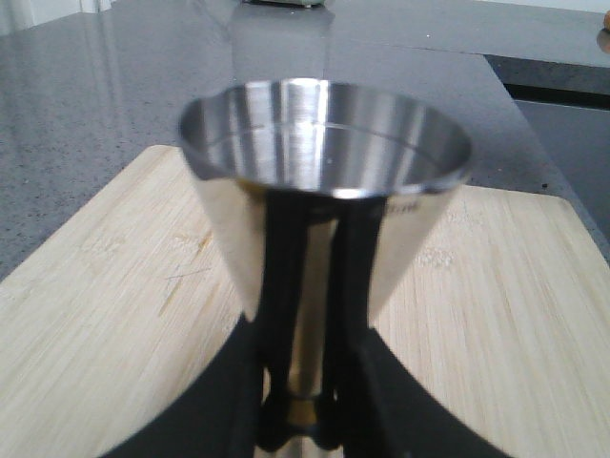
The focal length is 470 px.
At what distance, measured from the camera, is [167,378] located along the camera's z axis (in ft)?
0.55

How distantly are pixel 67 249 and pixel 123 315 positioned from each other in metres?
0.06

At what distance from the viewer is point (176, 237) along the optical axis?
0.24 meters

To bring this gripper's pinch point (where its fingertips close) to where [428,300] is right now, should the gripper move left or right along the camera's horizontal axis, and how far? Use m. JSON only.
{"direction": "right", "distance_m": 0.056}

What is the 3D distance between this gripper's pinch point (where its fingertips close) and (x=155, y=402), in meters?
0.07

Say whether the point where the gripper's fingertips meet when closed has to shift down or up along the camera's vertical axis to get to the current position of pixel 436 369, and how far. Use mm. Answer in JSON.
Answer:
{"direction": "down", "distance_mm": 28}

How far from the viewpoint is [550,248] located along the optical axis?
9.97 inches

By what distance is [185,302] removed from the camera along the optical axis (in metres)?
0.20

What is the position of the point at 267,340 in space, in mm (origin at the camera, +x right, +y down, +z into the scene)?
(-7, 23, 82)

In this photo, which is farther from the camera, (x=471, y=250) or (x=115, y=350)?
(x=471, y=250)

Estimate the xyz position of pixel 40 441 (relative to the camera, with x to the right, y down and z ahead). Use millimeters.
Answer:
(-82, 71, 146)

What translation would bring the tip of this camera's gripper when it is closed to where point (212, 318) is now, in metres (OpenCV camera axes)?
(-0.038, 0.012, 0.077)

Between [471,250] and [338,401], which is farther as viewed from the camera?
[471,250]

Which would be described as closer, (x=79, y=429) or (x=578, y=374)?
(x=79, y=429)

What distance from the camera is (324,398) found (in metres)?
0.08

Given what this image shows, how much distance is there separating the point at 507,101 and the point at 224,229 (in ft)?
1.72

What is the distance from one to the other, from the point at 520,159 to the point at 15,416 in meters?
0.38

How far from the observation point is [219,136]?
0.294 ft

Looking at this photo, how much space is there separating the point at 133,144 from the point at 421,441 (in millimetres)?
346

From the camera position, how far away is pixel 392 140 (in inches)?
3.85

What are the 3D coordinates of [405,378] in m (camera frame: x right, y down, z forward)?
(0.016, 0.027, 0.076)

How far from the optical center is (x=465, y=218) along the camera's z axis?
27.3 cm

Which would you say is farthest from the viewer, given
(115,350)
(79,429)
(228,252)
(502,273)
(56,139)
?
(56,139)

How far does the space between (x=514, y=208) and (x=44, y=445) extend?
0.26 meters

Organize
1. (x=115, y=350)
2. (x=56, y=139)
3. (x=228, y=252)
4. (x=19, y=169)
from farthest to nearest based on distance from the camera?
(x=56, y=139)
(x=19, y=169)
(x=115, y=350)
(x=228, y=252)

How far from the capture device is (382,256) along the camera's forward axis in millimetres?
66
